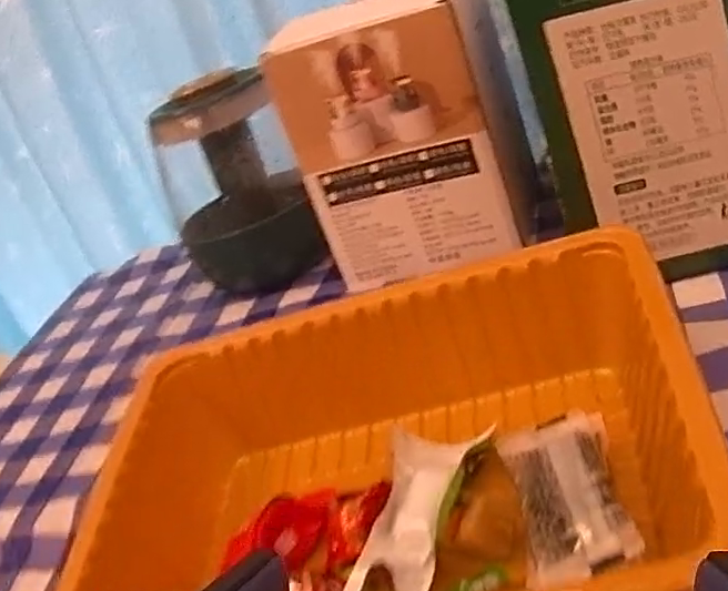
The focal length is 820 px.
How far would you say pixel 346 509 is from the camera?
37.0 centimetres

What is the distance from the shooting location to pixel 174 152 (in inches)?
25.08

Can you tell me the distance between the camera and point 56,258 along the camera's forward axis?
4.256 ft

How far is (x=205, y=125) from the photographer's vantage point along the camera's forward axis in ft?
2.041

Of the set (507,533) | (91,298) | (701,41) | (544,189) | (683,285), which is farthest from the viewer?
(91,298)

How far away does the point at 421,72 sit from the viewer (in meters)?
0.517

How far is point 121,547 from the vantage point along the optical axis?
0.361m

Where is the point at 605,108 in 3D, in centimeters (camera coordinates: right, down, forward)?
(12.6, -10.2, 42.3)

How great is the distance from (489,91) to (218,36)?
18.56 inches

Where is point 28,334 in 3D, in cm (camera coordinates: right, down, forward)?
(-61.3, 6.0, 142.5)

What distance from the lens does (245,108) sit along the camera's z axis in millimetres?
622

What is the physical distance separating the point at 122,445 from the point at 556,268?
9.17 inches

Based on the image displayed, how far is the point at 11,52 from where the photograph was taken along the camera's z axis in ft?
3.398

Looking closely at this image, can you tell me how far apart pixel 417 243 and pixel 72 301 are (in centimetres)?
43.2

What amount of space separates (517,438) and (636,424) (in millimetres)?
55

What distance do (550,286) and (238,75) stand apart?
13.43 inches

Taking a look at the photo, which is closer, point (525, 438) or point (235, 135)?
point (525, 438)

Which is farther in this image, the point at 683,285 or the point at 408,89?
the point at 408,89

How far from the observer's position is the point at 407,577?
312 mm

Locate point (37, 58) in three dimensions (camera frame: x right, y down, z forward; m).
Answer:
(-0.447, -0.322, 1.032)

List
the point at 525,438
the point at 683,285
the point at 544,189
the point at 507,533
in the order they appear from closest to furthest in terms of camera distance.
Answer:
the point at 507,533 < the point at 525,438 < the point at 683,285 < the point at 544,189

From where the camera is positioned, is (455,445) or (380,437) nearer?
(455,445)

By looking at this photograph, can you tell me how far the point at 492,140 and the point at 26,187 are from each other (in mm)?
934
